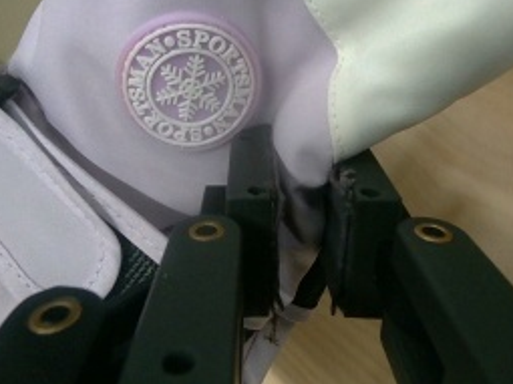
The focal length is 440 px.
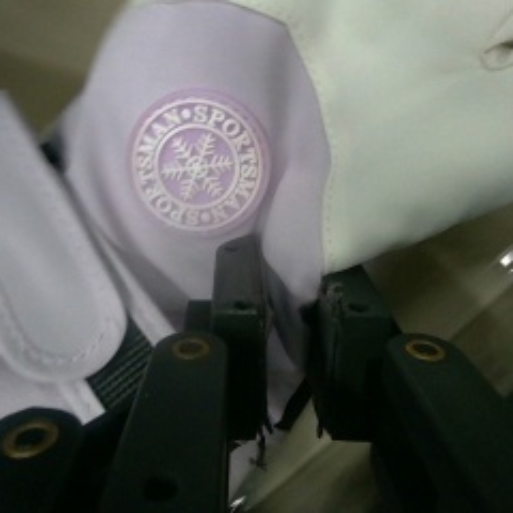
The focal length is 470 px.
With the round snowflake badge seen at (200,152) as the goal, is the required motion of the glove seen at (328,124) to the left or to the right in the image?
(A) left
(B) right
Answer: (A)
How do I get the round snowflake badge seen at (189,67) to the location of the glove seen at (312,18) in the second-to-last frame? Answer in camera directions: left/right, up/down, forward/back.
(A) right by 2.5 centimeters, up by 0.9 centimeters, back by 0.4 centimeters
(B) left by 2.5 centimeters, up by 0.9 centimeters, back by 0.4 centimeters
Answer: (A)
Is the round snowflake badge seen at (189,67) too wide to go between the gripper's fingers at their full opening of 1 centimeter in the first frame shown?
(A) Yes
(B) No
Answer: (A)
